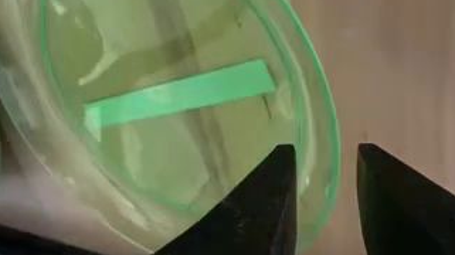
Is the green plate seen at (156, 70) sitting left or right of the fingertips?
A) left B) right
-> A) left
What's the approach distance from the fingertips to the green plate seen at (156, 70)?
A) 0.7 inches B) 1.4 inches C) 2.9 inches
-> C) 2.9 inches
